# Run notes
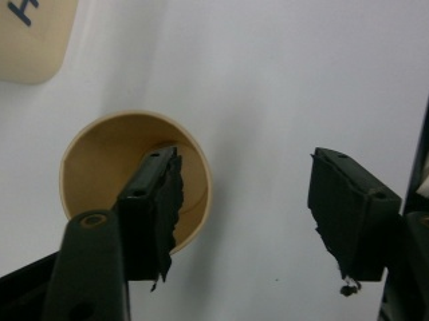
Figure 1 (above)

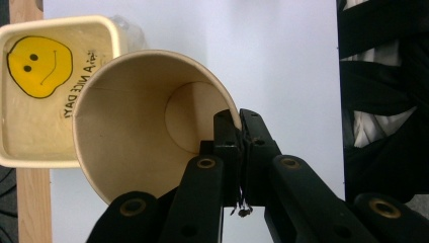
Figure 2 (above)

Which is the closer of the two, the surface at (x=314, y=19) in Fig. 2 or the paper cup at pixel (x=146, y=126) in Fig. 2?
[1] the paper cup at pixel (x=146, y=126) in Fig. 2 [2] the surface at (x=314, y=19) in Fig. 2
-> 1
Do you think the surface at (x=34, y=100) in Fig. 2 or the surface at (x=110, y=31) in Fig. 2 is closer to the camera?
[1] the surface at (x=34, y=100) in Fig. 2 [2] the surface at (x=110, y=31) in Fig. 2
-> 2
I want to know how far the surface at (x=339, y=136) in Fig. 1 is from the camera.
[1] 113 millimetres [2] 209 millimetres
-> 2
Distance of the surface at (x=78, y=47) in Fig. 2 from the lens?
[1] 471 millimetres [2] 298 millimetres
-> 2
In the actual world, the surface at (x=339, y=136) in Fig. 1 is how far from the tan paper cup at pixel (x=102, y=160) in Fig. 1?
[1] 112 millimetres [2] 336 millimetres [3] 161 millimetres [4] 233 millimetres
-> 3
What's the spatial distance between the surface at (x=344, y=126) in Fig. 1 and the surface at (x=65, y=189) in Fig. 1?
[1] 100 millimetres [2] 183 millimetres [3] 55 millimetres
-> 2
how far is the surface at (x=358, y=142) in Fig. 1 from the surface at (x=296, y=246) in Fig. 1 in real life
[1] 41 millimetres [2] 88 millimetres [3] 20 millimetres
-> 2
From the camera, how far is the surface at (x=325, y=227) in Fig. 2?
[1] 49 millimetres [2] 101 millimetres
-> 1
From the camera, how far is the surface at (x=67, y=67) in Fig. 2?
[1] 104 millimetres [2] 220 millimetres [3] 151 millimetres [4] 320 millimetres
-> 4
